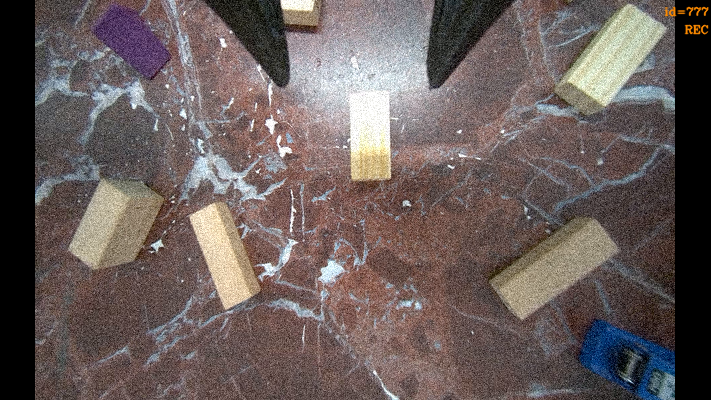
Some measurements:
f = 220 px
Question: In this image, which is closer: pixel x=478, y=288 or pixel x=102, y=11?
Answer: pixel x=478, y=288

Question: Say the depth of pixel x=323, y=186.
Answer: 18.3 cm

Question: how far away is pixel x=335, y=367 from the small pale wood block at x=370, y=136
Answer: 17.0 cm

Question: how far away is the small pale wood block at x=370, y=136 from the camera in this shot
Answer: 16.5 cm

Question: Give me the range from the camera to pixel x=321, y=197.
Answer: 18.3 cm

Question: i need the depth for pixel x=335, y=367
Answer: 17.8 cm

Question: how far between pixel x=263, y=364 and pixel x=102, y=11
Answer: 33.6 cm

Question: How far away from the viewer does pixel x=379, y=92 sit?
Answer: 16.5 cm

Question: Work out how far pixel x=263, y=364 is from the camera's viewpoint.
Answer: 18.6 cm

